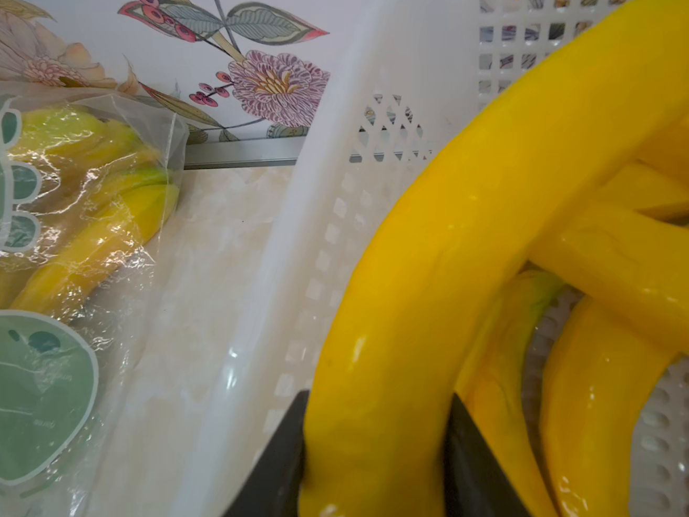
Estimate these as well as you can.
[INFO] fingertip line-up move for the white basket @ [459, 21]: 3 centimeters right and 9 centimeters up
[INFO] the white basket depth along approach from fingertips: 12 centimeters
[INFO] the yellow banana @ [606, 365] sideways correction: 8 centimeters right
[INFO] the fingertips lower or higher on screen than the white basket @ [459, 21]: lower
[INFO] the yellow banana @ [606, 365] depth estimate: 13 centimeters
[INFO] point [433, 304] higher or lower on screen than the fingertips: higher
